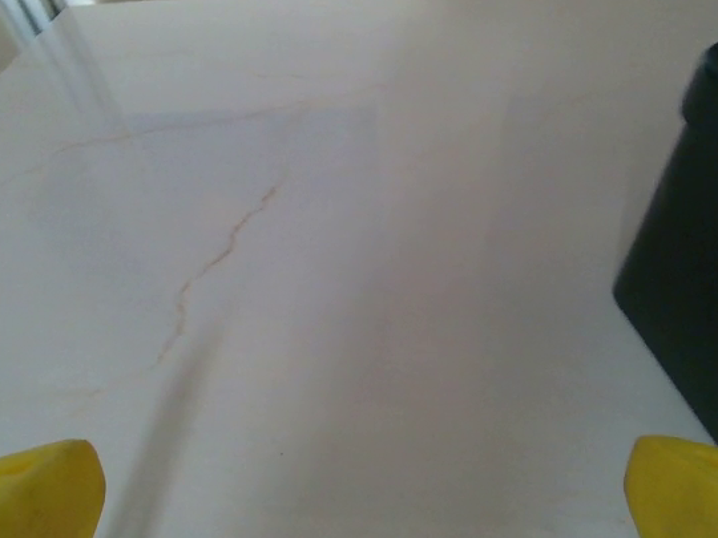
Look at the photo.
Judging by eye, the surface at (501, 529) is one hundred thirty-six millimetres from the camera.
Between the surface at (145, 129) and the surface at (277, 222), the one lying at greater depth is the surface at (145, 129).
Of the surface at (436, 322) and the surface at (704, 106), the one farther from the camera is the surface at (436, 322).
The depth of the surface at (399, 214) is two hundred seventeen millimetres.
Looking through the camera, the surface at (591, 33) is about three hundred two millimetres away.
The vector from the surface at (704, 106) to the surface at (436, 322) has a length of ninety-seven millimetres.
